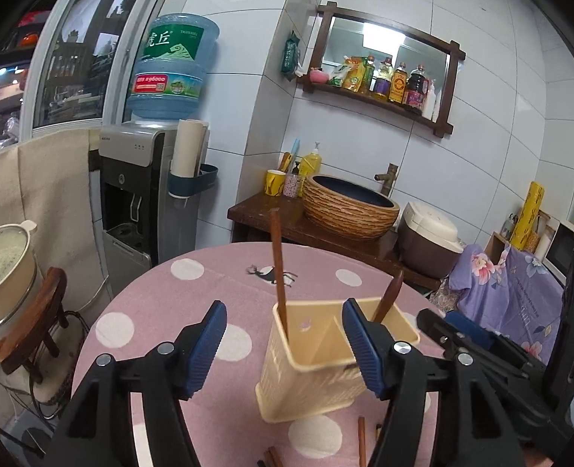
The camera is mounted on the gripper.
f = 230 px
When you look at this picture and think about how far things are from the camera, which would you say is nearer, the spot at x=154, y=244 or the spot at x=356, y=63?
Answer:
the spot at x=154, y=244
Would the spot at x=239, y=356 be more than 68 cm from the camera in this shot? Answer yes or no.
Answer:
no
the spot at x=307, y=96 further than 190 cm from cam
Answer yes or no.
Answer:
no
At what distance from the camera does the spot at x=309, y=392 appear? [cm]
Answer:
17.9 cm
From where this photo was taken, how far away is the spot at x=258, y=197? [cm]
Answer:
96.6 cm
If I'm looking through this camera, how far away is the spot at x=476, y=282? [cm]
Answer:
58.6 cm
